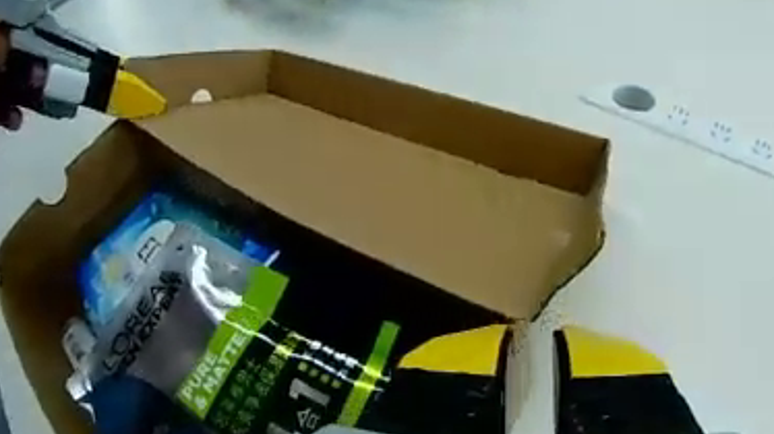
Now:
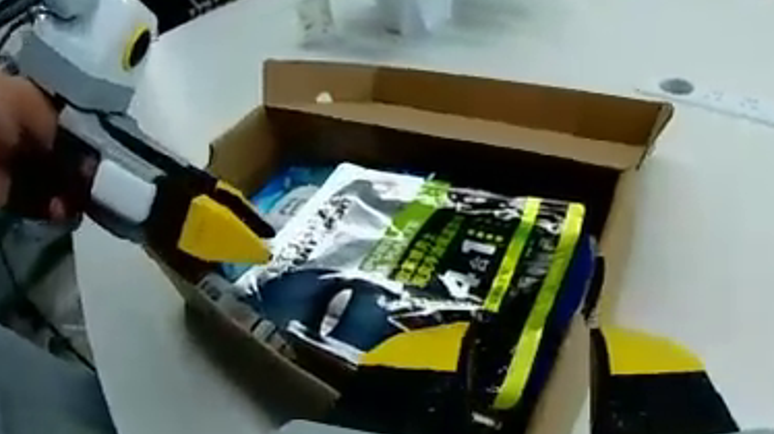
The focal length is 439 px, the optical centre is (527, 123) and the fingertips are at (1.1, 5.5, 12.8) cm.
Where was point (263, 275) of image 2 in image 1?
[98, 371]
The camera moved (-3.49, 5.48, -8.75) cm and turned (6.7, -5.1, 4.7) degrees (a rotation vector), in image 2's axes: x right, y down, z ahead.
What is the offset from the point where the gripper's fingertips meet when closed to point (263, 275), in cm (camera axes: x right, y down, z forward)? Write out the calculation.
In image 1: (98, 371)
Lens distortion: too large to triangulate
Depth ≈ 18.6 cm
Right of the camera ≈ -13.5 cm
Down from the camera ≈ 7.8 cm
From the fingertips = (right, down, depth) − fingertips = (-13.5, 7.8, 18.6) − (1.1, 5.5, 12.8) = (-14.6, 2.3, 5.8) cm
Would closing now pinch that exact spot? no
